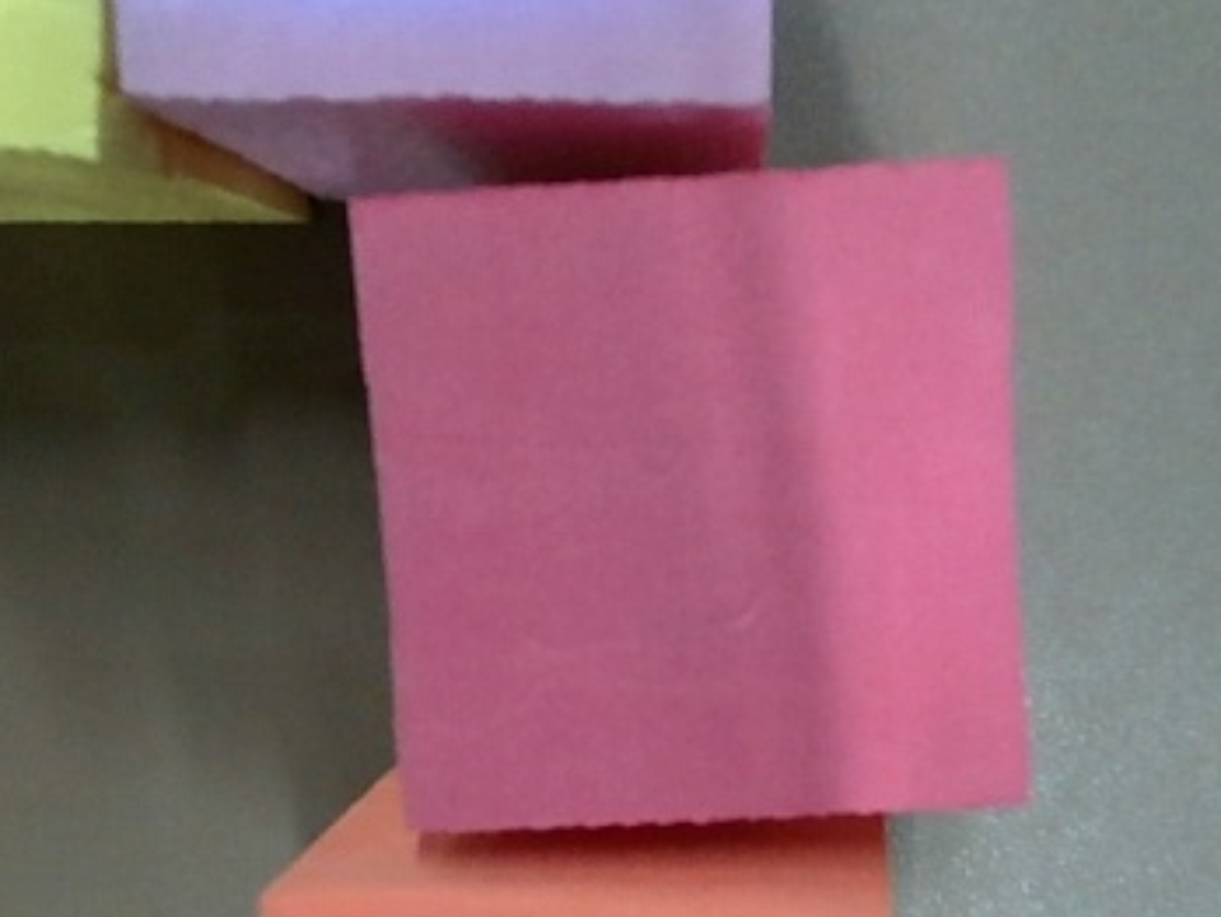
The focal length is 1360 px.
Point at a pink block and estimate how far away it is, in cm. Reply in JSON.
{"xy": [697, 414], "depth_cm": 12.2}
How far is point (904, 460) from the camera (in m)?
0.122
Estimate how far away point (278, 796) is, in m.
0.191
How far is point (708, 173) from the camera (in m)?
0.141
